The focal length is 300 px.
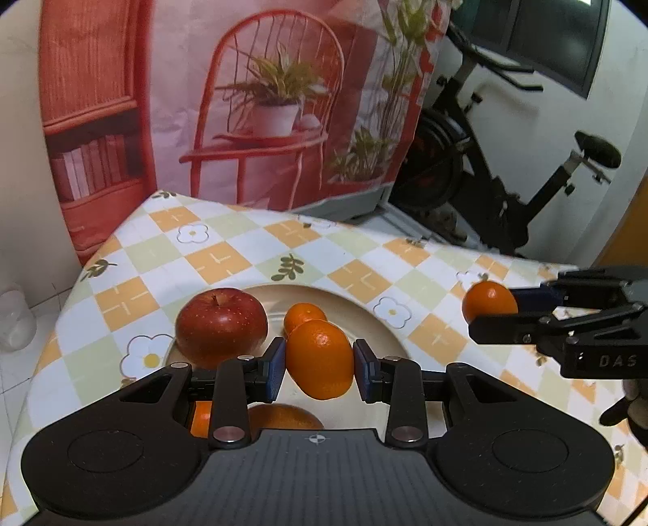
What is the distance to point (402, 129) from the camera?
106.9 cm

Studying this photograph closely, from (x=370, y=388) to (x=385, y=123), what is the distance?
1.086 metres

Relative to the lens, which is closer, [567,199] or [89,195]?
[89,195]

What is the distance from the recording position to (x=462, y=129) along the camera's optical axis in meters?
1.079

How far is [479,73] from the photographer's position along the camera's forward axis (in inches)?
43.33

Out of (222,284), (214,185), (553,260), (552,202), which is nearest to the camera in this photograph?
(222,284)

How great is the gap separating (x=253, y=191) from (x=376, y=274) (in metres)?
0.548

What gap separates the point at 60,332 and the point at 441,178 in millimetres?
1384

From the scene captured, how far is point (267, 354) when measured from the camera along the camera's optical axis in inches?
4.87

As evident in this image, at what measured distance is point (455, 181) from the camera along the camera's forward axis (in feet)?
3.922

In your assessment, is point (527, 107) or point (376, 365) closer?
point (376, 365)

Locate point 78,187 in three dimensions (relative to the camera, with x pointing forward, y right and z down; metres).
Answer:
(0.422, -0.453, -0.164)

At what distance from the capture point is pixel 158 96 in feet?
1.451

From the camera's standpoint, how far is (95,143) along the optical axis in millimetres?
401

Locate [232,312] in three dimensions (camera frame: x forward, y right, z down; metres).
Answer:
(0.197, -0.057, 0.026)

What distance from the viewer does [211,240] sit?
0.341 m

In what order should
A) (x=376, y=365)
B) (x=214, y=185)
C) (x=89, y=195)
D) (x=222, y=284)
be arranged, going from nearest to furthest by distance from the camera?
(x=376, y=365) < (x=222, y=284) < (x=89, y=195) < (x=214, y=185)

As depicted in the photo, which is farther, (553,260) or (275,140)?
(553,260)

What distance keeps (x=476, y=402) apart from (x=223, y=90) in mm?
674

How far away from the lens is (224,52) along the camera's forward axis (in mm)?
472

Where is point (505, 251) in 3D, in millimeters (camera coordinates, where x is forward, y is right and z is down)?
(1158, 831, -98)

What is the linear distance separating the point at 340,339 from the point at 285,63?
690 mm

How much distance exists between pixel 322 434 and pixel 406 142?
1281 mm
